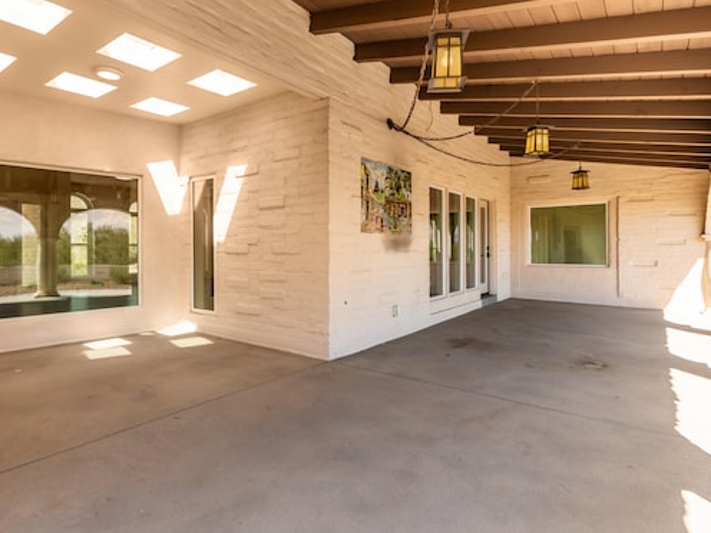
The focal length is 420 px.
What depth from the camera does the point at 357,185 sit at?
514cm

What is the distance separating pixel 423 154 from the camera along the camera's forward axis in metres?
6.55

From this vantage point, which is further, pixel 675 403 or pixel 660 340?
pixel 660 340

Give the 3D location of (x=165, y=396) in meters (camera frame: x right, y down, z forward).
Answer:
(-1.66, 1.12, 3.55)

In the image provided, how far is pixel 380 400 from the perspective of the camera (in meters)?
3.64

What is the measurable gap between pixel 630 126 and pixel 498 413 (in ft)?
16.7

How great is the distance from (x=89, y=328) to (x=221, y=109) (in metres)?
3.58

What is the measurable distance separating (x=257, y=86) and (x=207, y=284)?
297 cm

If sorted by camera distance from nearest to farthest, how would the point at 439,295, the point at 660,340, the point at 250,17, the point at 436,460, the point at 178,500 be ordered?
the point at 178,500, the point at 436,460, the point at 250,17, the point at 660,340, the point at 439,295

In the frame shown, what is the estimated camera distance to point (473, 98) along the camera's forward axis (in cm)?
571

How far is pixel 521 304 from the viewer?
9407mm

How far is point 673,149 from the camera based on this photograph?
302 inches

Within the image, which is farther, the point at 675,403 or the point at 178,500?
the point at 675,403

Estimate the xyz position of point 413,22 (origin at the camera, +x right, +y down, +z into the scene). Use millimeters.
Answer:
(517, -2248, 3845)

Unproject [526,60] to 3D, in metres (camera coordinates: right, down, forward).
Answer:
(1.93, -2.36, 4.92)

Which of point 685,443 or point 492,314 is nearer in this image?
point 685,443

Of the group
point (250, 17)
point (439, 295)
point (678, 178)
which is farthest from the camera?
point (678, 178)

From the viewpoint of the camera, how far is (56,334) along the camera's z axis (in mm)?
5250

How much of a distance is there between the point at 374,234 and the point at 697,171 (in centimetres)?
701

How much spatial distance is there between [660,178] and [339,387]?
27.4 ft

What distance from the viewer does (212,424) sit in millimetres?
3022

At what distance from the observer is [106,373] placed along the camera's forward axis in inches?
163

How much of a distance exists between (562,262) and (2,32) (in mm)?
10410
